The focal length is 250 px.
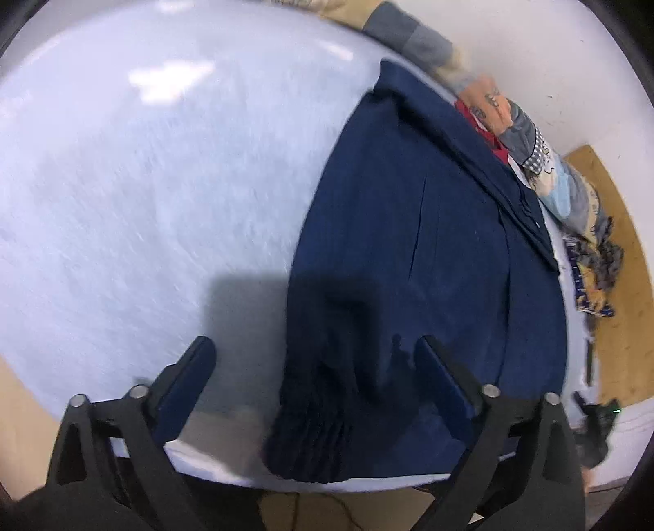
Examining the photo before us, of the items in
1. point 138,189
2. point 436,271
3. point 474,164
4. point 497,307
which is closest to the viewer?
point 138,189

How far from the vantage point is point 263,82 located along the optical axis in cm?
20.0

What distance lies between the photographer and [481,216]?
0.25 m

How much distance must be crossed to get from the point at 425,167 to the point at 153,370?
0.927 ft

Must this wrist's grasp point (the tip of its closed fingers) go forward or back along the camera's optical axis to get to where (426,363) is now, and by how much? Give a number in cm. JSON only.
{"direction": "back", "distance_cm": 3.6}

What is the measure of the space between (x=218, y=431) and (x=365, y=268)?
124mm

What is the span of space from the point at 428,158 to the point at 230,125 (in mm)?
210

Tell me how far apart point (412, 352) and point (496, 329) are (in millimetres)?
132

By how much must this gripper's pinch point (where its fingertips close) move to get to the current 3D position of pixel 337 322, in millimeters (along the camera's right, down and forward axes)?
(13, -4, 7)

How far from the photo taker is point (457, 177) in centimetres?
26.1

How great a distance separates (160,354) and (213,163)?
0.12 metres

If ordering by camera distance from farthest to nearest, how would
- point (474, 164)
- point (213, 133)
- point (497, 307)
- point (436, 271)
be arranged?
point (474, 164) > point (497, 307) > point (436, 271) > point (213, 133)

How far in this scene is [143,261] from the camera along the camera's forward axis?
4.48 inches

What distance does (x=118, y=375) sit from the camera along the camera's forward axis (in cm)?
8.9

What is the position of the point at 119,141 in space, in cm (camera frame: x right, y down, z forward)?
(-14.3, -9.2, 12.6)

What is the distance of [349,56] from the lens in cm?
31.5

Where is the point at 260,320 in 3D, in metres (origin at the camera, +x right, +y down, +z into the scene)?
(-0.029, 0.028, 0.129)

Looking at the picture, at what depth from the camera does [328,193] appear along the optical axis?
15.9 cm

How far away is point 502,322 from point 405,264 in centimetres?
15.7

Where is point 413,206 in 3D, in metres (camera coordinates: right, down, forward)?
(0.082, -0.051, 0.194)

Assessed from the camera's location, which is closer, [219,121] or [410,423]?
[410,423]

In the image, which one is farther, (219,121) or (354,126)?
(354,126)

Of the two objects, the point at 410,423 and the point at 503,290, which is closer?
the point at 410,423

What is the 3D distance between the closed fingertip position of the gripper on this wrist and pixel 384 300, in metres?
0.05

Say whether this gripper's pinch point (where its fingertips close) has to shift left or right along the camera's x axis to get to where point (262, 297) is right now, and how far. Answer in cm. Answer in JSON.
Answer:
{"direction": "left", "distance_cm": 2.8}

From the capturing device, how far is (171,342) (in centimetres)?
10.7

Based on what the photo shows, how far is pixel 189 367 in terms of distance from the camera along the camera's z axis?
3.22 inches
